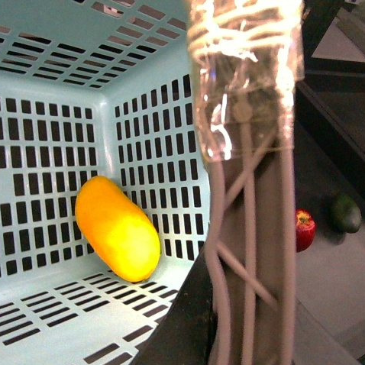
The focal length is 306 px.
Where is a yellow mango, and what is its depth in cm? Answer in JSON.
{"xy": [117, 229], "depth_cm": 27.5}
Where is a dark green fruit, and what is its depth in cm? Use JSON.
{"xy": [345, 214], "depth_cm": 69.0}
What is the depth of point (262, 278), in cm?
6.7
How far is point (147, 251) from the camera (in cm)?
28.7
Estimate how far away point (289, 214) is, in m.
0.063
